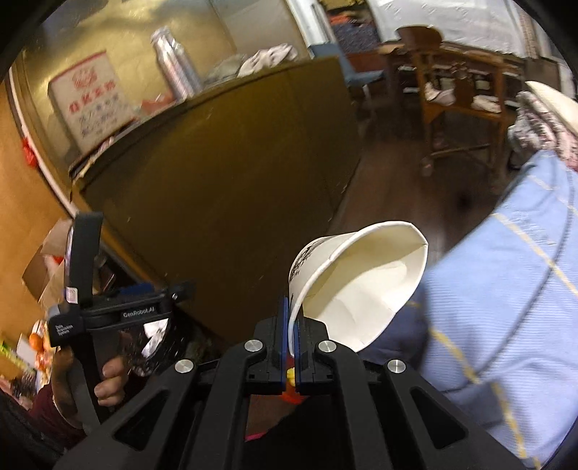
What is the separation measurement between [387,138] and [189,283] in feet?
5.51

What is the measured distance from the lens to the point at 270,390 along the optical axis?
6.7cm

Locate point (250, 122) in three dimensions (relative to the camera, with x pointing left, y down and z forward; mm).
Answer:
(92, -279, 441)

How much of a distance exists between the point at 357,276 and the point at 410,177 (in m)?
1.13

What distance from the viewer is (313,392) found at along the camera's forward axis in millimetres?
67

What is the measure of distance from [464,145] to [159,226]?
180.6cm

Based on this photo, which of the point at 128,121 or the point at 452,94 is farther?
the point at 452,94

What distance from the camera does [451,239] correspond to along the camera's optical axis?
707 mm

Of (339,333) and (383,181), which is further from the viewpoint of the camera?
(383,181)

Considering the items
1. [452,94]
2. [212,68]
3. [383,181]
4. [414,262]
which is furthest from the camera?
[383,181]

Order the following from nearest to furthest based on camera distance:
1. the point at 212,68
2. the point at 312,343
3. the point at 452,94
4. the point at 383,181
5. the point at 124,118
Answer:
the point at 312,343 → the point at 124,118 → the point at 452,94 → the point at 212,68 → the point at 383,181

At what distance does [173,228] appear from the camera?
334 millimetres

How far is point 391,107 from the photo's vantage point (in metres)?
1.93

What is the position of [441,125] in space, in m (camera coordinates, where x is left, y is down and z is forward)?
(-1.304, -1.044, 1.388)

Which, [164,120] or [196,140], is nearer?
[164,120]

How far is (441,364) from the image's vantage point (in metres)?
0.13

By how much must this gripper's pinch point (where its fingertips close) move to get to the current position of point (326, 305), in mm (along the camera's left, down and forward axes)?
(-22, 2, 13)

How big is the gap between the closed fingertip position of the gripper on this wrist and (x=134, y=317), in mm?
129

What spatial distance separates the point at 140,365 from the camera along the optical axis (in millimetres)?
468

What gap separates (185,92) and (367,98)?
6.040 feet

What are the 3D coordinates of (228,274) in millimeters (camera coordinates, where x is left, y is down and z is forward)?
(133, 61, 458)

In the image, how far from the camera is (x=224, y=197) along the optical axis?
0.42 m

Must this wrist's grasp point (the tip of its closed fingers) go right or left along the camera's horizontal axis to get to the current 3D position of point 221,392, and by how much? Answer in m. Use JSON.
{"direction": "left", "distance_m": 0.022}

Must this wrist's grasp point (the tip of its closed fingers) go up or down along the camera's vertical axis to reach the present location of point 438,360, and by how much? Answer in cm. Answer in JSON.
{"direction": "down", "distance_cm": 5.7}

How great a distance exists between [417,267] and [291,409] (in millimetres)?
610

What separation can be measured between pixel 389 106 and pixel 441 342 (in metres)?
2.62

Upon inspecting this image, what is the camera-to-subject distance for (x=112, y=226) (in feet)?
0.79
